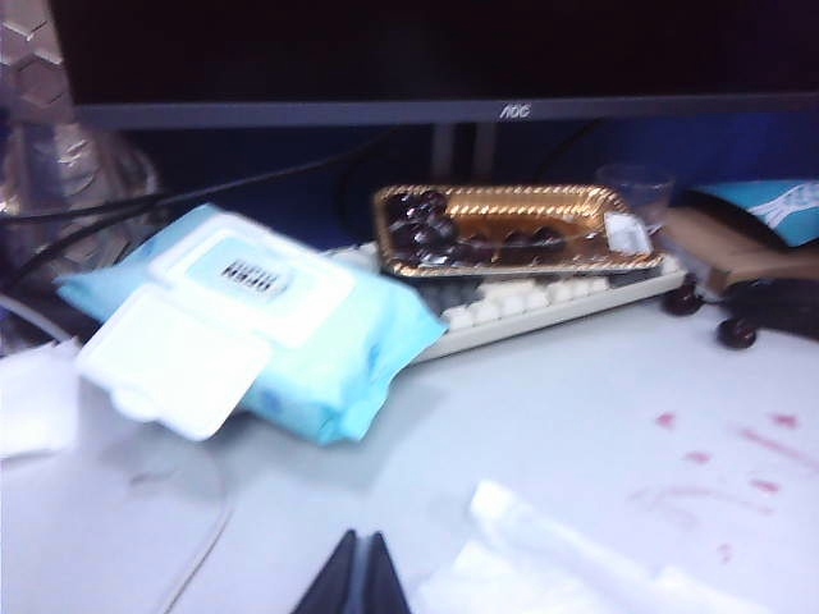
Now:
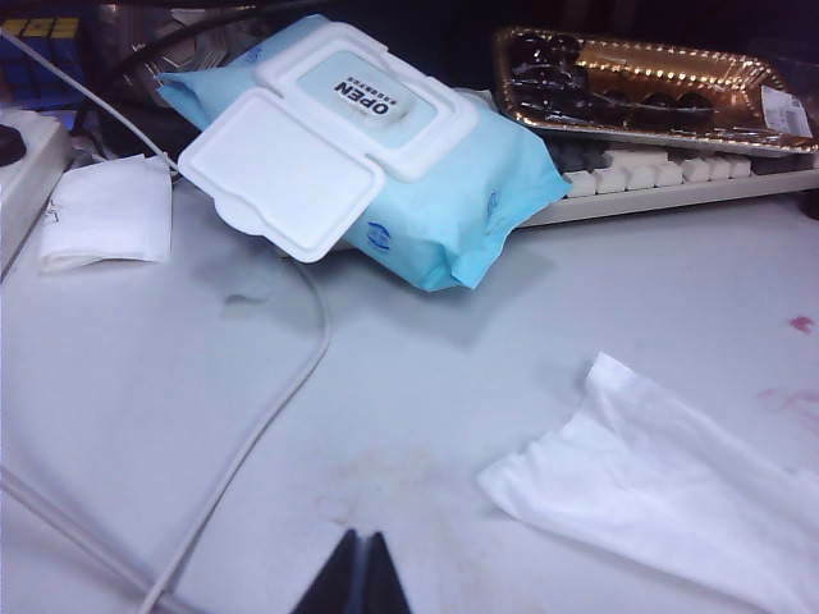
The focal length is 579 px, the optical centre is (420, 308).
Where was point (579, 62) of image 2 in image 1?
[447, 211]
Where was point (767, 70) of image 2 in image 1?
[610, 197]
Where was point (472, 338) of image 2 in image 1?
[369, 483]
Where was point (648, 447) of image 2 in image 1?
[530, 567]
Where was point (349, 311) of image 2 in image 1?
[252, 474]
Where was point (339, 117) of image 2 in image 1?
[226, 299]
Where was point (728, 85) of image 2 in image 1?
[579, 213]
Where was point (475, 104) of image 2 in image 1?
[351, 268]
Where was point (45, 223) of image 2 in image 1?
out of view
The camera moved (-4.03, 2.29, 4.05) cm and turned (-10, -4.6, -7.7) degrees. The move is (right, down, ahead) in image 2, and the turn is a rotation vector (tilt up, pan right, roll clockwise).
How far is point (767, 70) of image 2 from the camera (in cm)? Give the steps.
Match in image 1: (610, 197)
Lens distortion: small
Corrected for the turn = (610, 197) rotated by (10, 4.6, 7.7) degrees = (695, 115)
Shift in x = 695 - 767 = -72 px
Pixels from centre = 695 - 420 = 275 px
Depth = (focal length * move right - pixels from centre * move ahead) / shift = (579 * (-4.03) - 275 * 4.05) / (-72) = (-2333.37 - 1113.75) / (-72) = -3447.12 / (-72) = 47.9 cm
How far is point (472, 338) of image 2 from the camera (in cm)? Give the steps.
Match in image 1: (369, 483)
Lens distortion: small
Corrected for the turn = (369, 483) rotated by (10, 4.6, 7.7) degrees = (401, 372)
Shift in x = 401 - 472 = -71 px
Pixels from centre = 401 - 420 = -19 px
Depth = (focal length * move right - pixels from centre * move ahead) / shift = (579 * (-4.03) - (-19) * 4.05) / (-71) = (-2333.37 - (-76.95)) / (-71) = -2256.42 / (-71) = 31.8 cm
